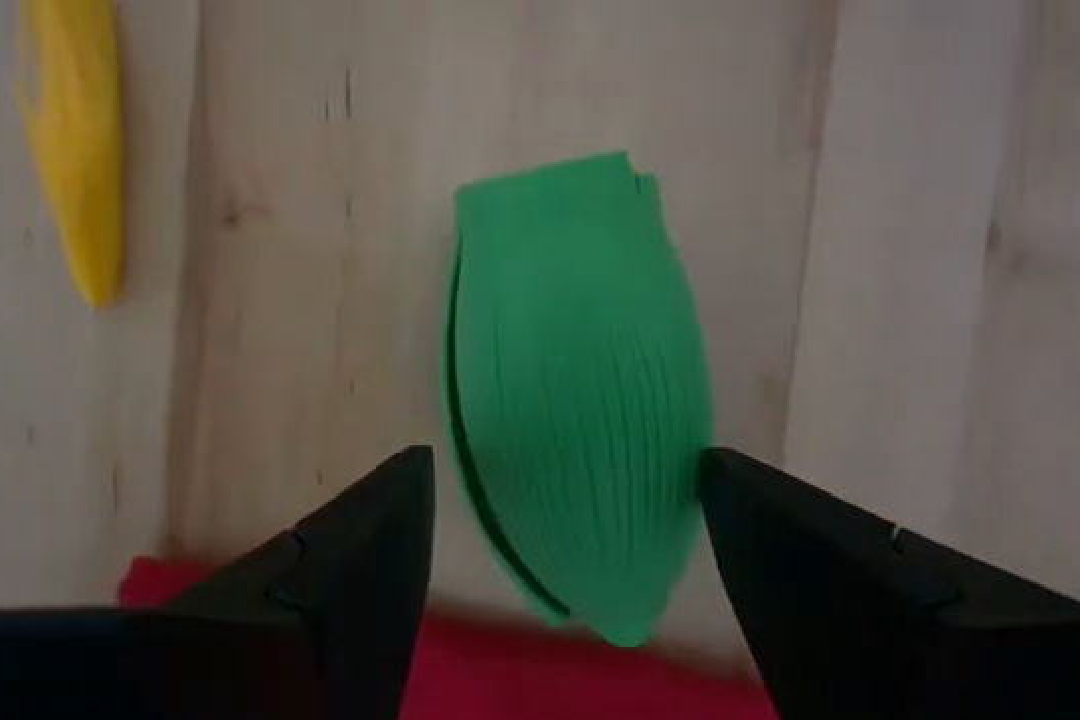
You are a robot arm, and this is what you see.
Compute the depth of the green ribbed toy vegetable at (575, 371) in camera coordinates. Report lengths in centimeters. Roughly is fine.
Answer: 11 cm.
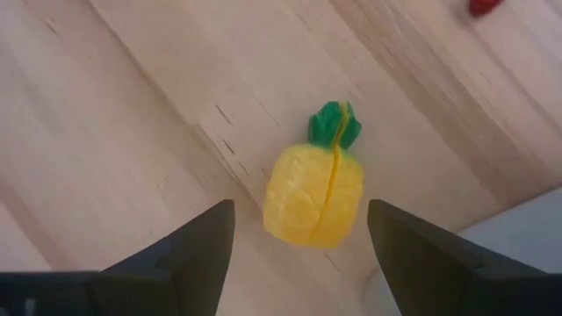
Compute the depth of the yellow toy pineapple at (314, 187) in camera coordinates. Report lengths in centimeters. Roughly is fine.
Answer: 13 cm.
